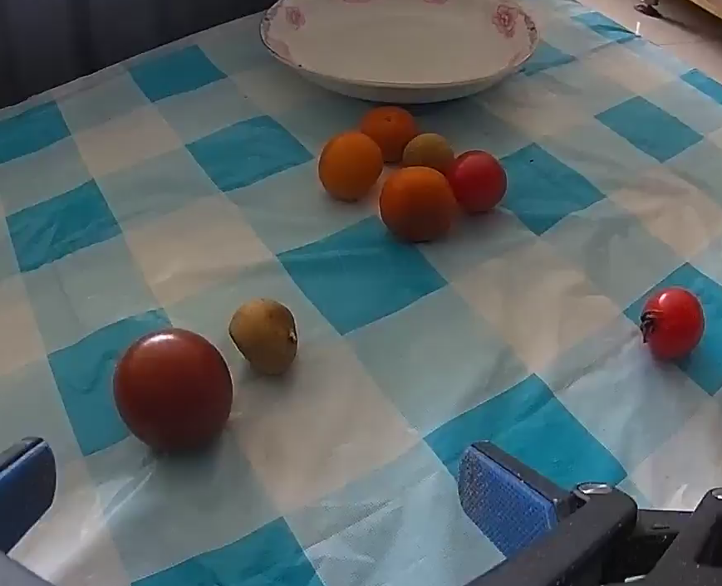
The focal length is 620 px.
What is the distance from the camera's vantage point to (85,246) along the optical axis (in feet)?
0.933

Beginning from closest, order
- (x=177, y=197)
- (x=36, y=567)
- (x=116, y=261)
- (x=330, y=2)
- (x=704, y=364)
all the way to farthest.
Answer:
(x=36, y=567)
(x=704, y=364)
(x=116, y=261)
(x=177, y=197)
(x=330, y=2)

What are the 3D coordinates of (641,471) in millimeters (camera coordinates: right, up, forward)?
(106, -64, 206)

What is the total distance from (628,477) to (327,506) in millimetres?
110

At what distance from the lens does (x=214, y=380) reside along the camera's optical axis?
0.201 m

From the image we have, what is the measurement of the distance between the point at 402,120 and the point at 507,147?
0.064 meters

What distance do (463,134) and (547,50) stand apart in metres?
0.141

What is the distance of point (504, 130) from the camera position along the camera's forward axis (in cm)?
35.0

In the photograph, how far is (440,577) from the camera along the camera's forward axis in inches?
7.15

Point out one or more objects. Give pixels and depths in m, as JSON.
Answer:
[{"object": "dark tomato", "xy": [172, 389], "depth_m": 0.192}, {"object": "checked tabletop", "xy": [167, 189], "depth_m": 0.316}, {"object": "flowered plate", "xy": [516, 21], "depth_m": 0.391}]

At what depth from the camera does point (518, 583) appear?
70 mm

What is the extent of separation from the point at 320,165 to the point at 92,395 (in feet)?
0.506

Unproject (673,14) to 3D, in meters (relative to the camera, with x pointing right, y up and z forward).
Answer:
(0.793, 0.668, 1.271)

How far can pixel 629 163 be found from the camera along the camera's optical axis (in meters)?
0.330

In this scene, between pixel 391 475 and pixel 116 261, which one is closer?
pixel 391 475

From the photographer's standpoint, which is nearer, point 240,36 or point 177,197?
point 177,197

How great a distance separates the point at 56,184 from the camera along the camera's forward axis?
1.046ft

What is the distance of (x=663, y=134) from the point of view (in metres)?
0.350
